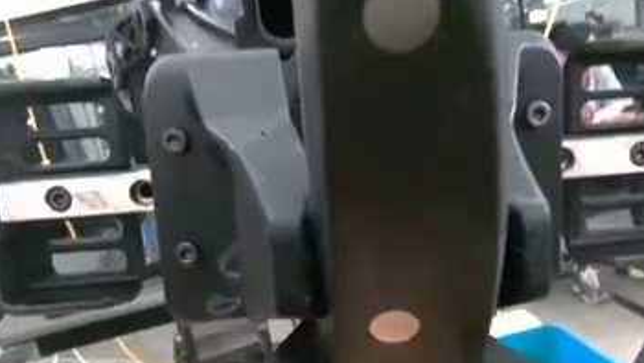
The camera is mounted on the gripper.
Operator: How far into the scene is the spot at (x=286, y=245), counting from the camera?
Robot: 7.3 centimeters
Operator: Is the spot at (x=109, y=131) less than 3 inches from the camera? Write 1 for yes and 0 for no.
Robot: 0
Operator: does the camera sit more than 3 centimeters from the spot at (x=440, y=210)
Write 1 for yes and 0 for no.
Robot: 1
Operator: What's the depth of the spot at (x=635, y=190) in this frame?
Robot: 15.3 centimeters
